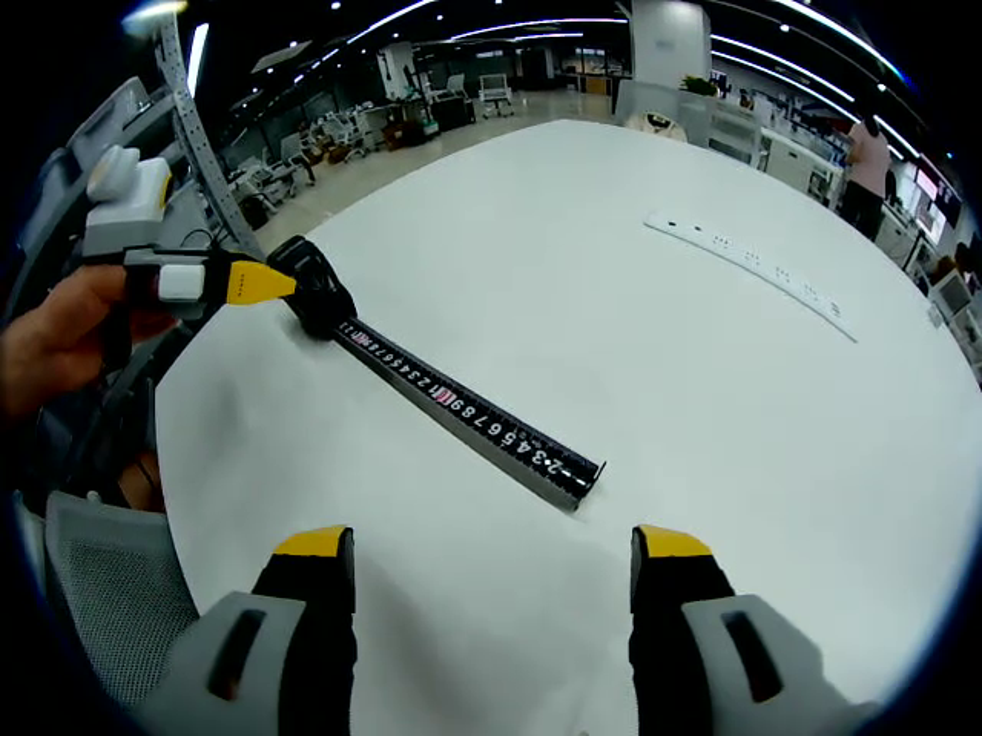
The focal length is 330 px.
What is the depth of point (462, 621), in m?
0.130
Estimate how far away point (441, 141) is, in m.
3.420
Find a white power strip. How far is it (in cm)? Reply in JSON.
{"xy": [721, 246], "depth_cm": 28.3}
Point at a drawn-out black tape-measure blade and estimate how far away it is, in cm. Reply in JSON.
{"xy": [554, 471], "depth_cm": 15.8}
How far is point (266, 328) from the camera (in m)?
0.292
